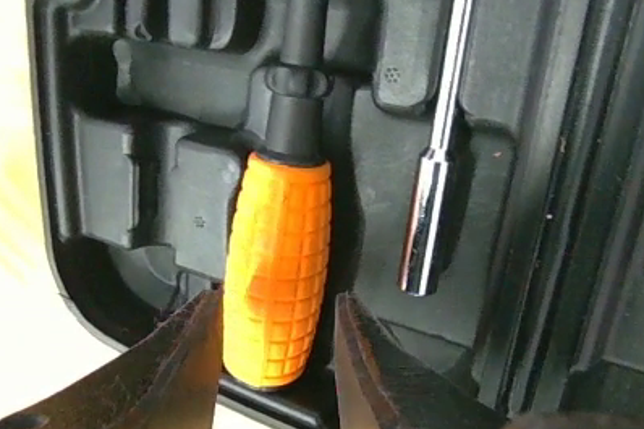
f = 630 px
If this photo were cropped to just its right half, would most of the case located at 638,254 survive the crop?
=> yes
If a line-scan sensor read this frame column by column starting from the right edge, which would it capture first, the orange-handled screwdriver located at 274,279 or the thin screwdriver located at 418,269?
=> the thin screwdriver
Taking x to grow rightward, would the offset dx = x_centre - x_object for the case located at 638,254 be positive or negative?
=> negative
